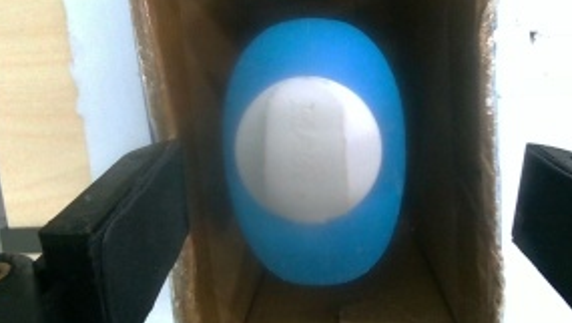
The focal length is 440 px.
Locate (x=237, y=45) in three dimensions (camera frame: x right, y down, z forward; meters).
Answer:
(-0.024, -0.058, 0.213)

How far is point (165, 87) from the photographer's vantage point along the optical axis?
129mm

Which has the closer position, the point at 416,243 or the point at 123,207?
the point at 123,207

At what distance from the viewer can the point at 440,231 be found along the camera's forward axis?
17.7 centimetres

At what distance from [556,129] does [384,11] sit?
13.3 centimetres

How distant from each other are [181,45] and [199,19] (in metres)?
0.024

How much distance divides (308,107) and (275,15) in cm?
19.5

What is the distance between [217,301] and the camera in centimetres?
16.3

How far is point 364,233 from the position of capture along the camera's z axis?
117mm

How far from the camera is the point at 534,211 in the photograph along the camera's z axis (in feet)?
0.287

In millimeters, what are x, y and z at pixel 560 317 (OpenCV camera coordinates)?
(184, 105, 288)

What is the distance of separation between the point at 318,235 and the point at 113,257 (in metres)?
0.056

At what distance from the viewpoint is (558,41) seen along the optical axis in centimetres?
25.7

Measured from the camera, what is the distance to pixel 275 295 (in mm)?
209

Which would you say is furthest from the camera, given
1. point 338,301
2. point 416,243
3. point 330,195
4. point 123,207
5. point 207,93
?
point 416,243

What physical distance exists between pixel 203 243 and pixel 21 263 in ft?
0.290

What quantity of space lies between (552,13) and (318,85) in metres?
0.244

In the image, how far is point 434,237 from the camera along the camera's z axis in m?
0.190

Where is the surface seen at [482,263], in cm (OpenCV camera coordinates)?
(5.8, 3.0, 12.8)

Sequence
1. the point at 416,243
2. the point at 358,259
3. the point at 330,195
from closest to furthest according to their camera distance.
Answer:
the point at 330,195, the point at 358,259, the point at 416,243

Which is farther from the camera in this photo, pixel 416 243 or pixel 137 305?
pixel 416 243

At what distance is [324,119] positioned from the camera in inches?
3.42

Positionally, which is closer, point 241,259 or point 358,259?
point 358,259
